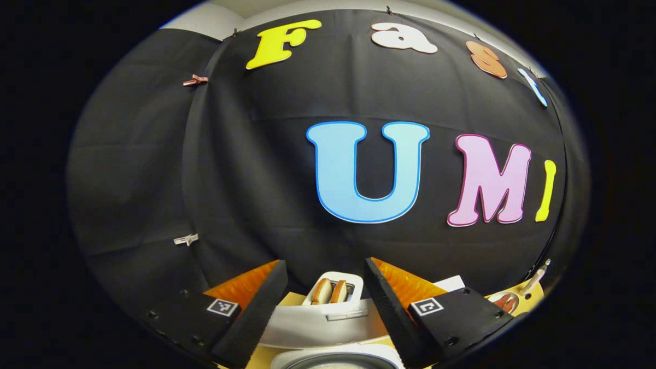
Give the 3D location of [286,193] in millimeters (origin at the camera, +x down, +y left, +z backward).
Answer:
(28, 118, -489)

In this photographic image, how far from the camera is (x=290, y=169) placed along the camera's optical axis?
47.9cm

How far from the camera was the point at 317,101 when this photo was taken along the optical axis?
43.9cm

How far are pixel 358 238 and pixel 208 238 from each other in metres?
0.576

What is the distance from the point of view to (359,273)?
47.0 centimetres

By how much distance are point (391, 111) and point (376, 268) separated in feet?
1.411

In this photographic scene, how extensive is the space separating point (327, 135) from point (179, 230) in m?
0.663

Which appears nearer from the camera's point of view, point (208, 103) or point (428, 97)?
point (428, 97)

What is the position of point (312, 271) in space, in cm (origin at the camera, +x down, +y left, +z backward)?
(32.4, 4.9, -50.4)

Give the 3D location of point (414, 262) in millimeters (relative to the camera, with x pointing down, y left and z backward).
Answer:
(261, -262, -430)

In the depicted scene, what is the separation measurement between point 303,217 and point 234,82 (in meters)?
0.610

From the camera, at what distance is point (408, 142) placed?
0.407 metres

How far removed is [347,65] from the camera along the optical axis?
1.338 ft

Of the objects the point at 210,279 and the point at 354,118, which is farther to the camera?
the point at 210,279

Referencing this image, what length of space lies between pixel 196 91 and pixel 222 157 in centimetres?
41.2

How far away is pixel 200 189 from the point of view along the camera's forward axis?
1.754ft

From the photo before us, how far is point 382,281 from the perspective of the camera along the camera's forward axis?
10.2 cm

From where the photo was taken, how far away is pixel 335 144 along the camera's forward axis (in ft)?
1.461

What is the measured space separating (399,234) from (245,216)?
19.00 inches

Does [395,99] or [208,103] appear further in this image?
[208,103]

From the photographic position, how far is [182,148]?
0.490m
